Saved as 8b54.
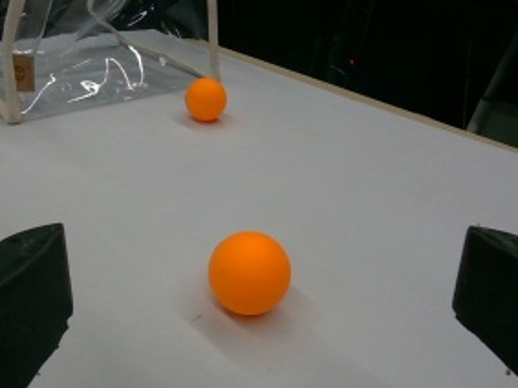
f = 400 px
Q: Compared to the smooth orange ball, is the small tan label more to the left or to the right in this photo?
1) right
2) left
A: 2) left
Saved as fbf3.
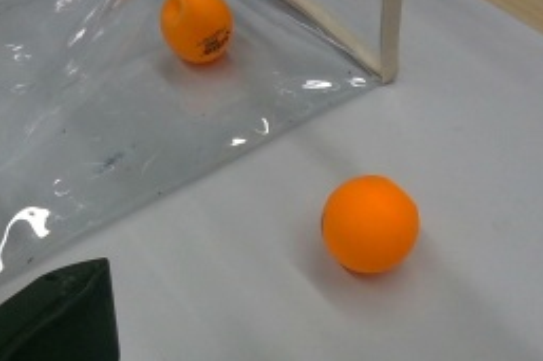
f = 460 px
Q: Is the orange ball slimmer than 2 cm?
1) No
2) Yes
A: 1) No
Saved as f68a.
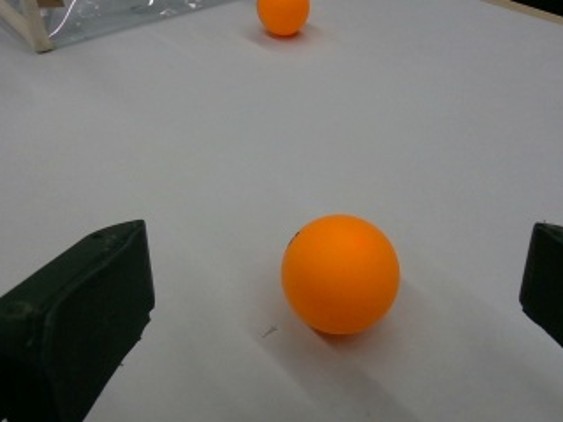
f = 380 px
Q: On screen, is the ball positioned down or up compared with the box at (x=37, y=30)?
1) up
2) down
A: 2) down
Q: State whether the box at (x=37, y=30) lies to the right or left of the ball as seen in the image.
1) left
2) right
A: 1) left
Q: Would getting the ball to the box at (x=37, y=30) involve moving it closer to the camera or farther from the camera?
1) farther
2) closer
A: 1) farther
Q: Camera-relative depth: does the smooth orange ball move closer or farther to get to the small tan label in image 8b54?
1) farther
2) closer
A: 1) farther
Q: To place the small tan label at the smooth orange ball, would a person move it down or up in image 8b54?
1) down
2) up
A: 1) down
